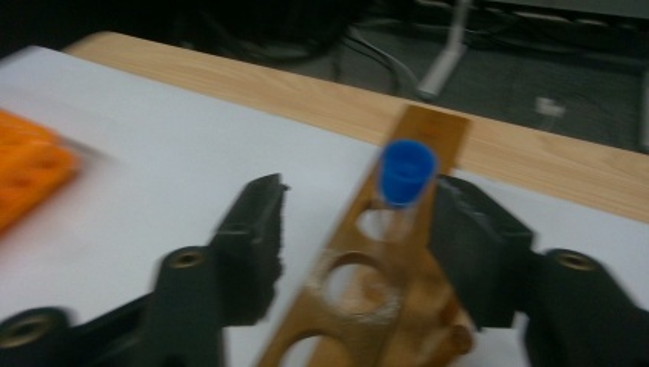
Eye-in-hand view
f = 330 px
What is the true 3D distance from pixel (143,190) to pixel (467,222)?
around 26.5 centimetres

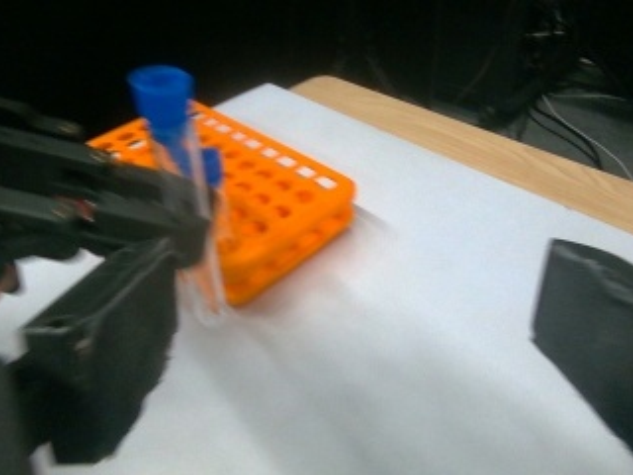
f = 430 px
What is the true 3D distance from pixel (335,367) to pixel (14,412)?
around 22.4 centimetres

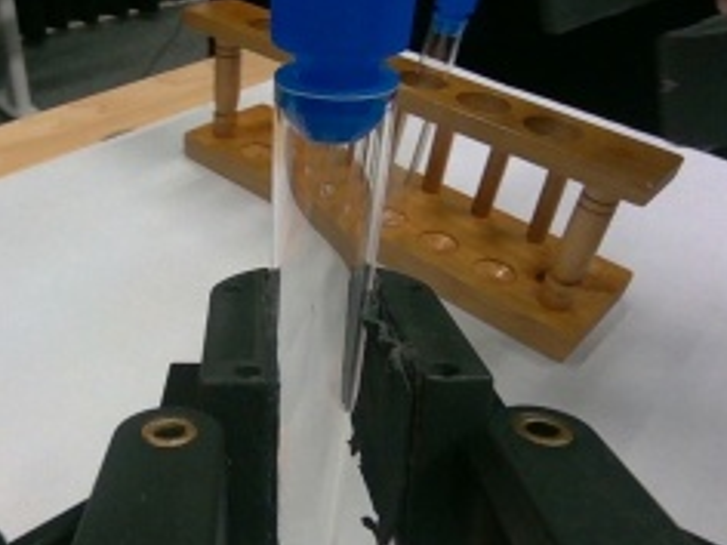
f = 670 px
What is the true 3D distance from pixel (435,257) to pixel (648,543)?
around 26.6 centimetres

